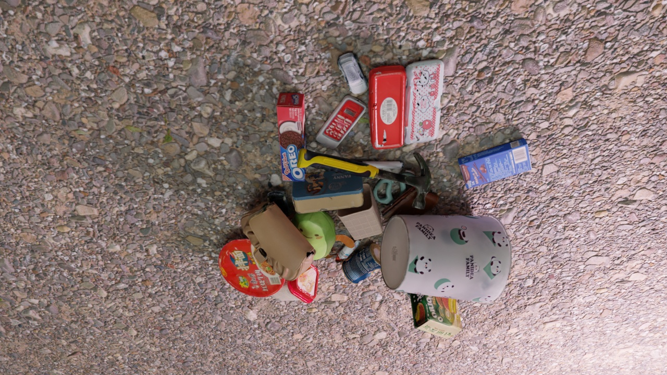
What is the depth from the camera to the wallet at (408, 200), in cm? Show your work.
Edges: (383, 209), (438, 199)
Physical span parallel to the image plane ≈ 14.0 cm
Span in pixels = √((438 − 383)² + (209 − 199)²) = 56 px
Focal length ≈ 480 px
Distance = focal length × physical span / span in pixels = 480 × 14.0 / 56 = 120.0 cm
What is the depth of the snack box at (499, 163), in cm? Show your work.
Edges: (462, 174), (529, 153)
Physical span parallel to the image plane ≈ 16.6 cm
Span in pixels = √((529 − 462)² + (174 − 153)²) = 70 px
Distance = focal length × physical span / span in pixels = 480 × 16.6 / 70 = 113.8 cm
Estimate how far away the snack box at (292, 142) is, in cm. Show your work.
Edges: (290, 92), (290, 181)
Physical span parallel to the image plane ≈ 19.6 cm
Span in pixels = 181 − 92 = 89 px
Distance = focal length × physical span / span in pixels = 480 × 19.6 / 89 = 105.7 cm
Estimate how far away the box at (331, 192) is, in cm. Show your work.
Edges: (291, 194), (363, 187)
Physical span parallel to the image plane ≈ 17.3 cm
Span in pixels = √((363 − 291)² + (194 − 187)²) = 72 px
Distance = focal length × physical span / span in pixels = 480 × 17.3 / 72 = 115.3 cm
